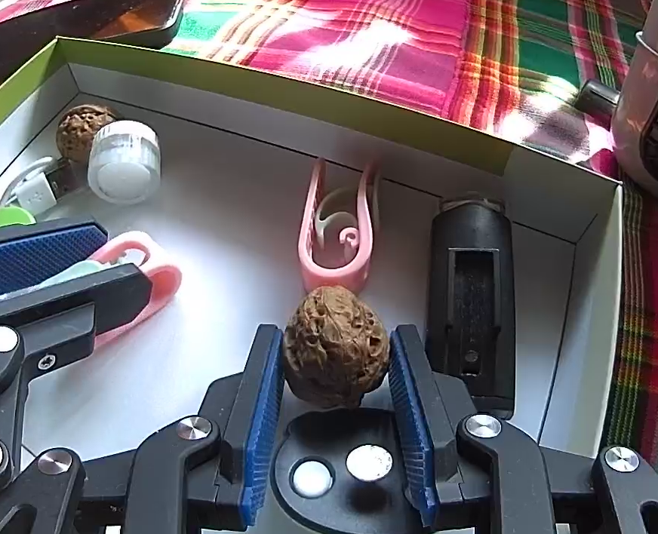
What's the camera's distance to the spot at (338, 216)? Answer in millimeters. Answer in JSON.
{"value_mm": 142}

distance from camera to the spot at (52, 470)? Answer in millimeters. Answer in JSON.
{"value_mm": 65}

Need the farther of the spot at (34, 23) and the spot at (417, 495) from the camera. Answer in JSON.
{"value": "spot at (34, 23)"}

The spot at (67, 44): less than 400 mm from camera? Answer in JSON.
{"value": true}

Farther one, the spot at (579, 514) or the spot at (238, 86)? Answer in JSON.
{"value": "spot at (238, 86)"}

